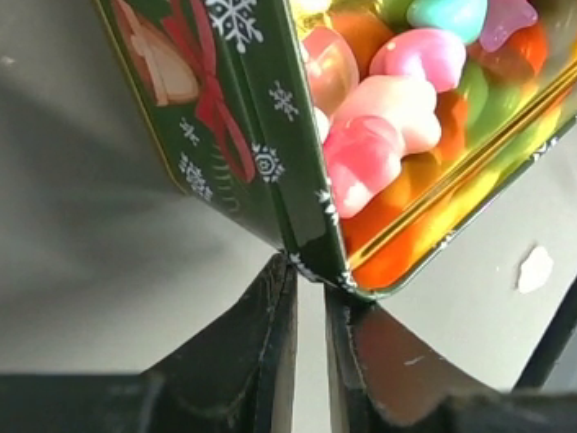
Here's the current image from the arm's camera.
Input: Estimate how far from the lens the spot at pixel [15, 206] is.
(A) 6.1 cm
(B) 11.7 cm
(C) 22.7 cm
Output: (B)
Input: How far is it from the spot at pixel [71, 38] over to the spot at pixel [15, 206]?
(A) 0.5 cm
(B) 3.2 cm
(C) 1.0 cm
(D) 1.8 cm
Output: (B)
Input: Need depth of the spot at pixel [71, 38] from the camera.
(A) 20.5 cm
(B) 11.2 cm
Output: (B)
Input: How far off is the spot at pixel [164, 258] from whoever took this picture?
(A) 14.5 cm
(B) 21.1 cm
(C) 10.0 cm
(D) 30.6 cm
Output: (A)
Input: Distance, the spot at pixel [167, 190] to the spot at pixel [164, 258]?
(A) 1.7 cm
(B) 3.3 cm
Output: (A)
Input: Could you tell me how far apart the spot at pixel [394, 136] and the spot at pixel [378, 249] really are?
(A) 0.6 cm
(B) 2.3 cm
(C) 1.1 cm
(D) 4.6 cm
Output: (B)
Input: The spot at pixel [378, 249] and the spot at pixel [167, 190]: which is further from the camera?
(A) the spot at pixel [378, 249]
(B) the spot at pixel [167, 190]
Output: (B)
